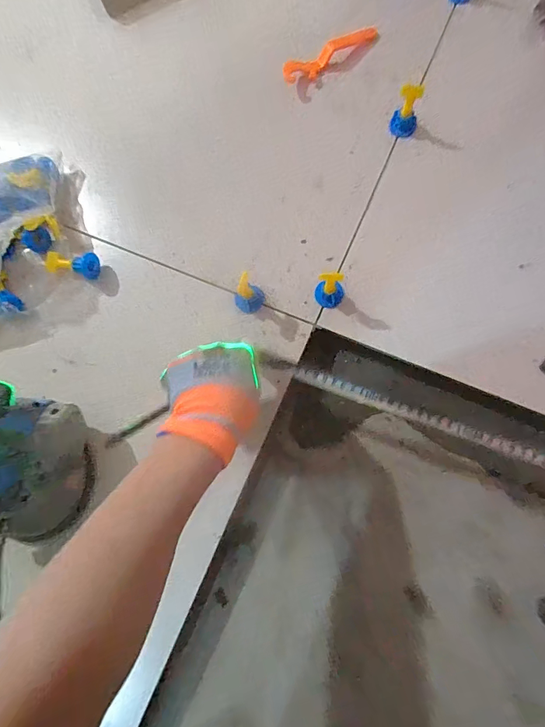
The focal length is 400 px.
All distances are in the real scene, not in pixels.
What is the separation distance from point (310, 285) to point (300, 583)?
0.337m

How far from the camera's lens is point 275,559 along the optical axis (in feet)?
1.478

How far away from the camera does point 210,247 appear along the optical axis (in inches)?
19.35

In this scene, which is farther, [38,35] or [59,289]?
[38,35]

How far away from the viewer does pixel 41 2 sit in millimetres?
572

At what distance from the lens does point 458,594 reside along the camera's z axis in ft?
1.371

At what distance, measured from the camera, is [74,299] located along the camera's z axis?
48.7cm

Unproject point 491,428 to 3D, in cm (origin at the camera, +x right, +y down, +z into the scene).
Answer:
(23.4, 6.9, 42.4)

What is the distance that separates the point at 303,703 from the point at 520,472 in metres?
0.339

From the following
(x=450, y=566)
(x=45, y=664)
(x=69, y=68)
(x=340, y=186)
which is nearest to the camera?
(x=45, y=664)

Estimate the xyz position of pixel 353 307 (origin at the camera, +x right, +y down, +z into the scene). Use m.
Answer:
(0.094, -0.065, 0.462)

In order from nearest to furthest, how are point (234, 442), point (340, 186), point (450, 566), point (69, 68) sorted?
point (234, 442)
point (450, 566)
point (340, 186)
point (69, 68)

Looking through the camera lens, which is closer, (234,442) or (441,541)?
(234,442)

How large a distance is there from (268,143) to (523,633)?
61.7cm

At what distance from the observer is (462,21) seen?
501mm

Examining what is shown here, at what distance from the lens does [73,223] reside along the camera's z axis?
50.8cm

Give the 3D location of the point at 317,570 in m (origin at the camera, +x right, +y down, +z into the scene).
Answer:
(0.050, 0.231, 0.442)

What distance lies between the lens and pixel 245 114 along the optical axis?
515 millimetres

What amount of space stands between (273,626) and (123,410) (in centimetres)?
29.2

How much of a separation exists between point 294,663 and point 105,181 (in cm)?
61.8

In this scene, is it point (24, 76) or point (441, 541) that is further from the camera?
point (24, 76)

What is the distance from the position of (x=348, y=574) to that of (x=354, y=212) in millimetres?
416

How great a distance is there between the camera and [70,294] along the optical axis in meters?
0.487
